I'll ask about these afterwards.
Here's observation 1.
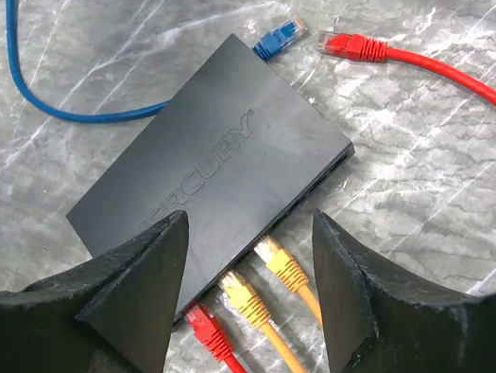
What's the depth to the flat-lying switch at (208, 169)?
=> 0.218 m.
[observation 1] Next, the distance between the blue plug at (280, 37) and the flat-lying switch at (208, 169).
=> 0.099 m.
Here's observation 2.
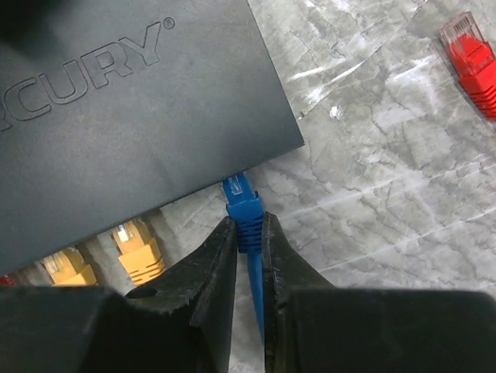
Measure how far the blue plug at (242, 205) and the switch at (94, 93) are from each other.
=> 0.064 m.
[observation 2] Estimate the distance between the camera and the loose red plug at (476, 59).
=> 0.138 m.
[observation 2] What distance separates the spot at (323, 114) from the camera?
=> 0.150 m.
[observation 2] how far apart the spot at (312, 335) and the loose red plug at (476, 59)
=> 0.148 m.
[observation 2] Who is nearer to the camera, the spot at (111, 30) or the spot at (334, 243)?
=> The spot at (111, 30).
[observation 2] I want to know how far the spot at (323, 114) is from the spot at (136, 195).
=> 0.079 m.
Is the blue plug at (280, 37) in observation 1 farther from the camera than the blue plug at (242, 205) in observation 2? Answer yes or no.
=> Yes.
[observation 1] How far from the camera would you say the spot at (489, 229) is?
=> 0.193 m.
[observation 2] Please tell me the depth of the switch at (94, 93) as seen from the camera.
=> 0.123 m.
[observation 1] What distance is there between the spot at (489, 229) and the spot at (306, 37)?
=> 0.159 m.
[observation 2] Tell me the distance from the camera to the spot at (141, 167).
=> 0.129 m.
